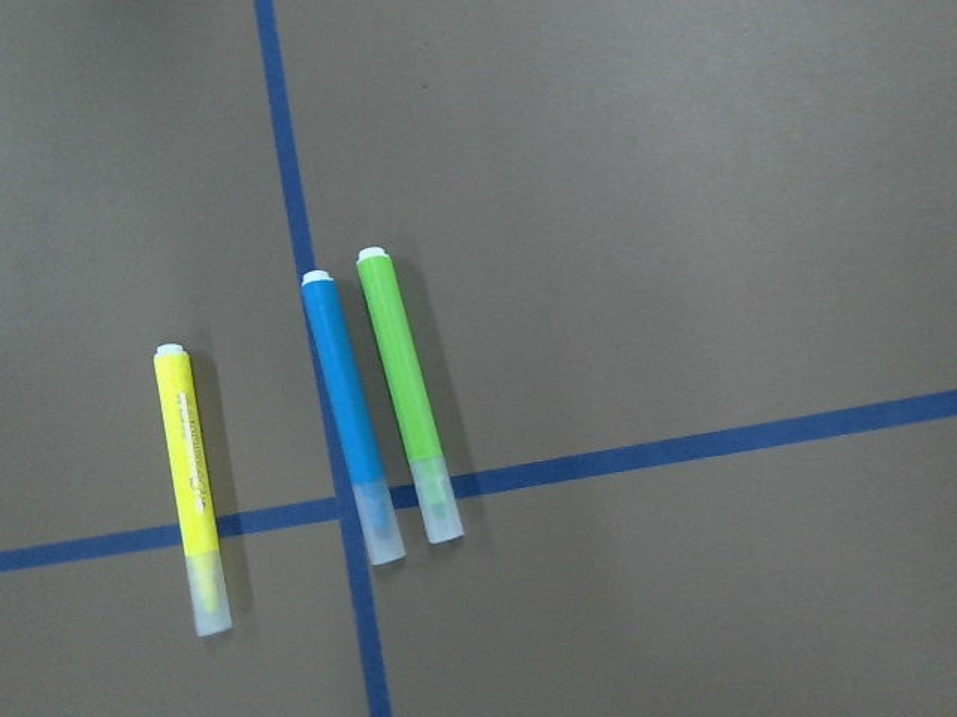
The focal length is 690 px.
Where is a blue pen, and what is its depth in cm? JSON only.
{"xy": [320, 295], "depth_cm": 30.8}
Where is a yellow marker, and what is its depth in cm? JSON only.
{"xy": [171, 362], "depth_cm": 32.1}
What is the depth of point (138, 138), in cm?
35.3
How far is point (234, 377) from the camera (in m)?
0.33
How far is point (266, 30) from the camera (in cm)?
34.4
